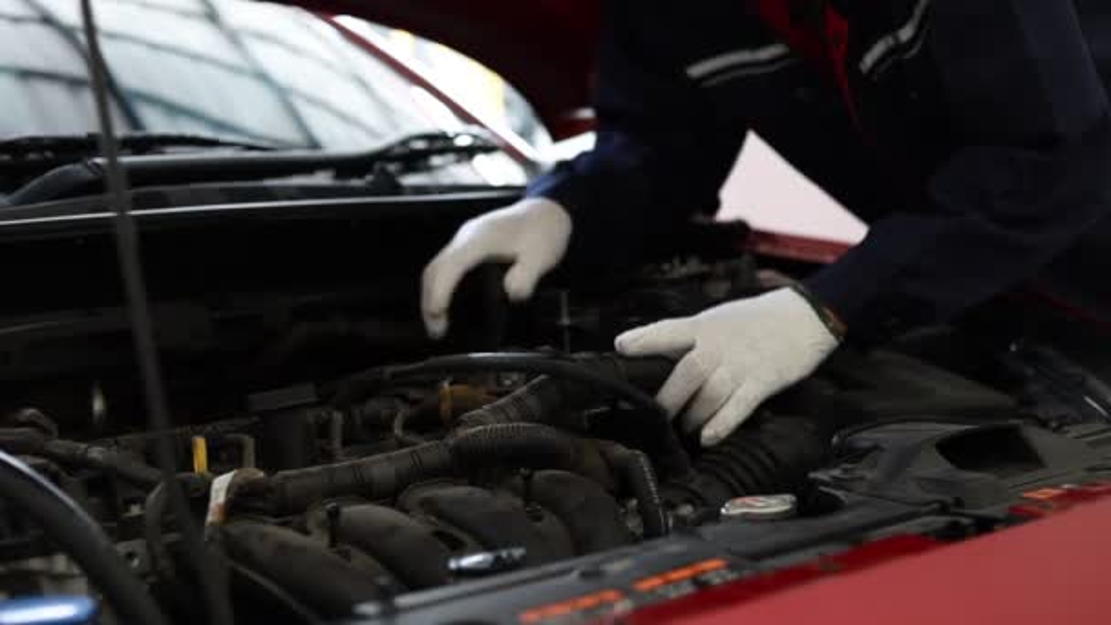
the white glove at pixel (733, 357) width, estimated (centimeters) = 11.0
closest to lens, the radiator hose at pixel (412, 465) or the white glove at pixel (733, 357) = radiator hose
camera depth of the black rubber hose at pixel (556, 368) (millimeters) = 1498
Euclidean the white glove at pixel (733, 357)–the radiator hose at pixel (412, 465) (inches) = 14.7
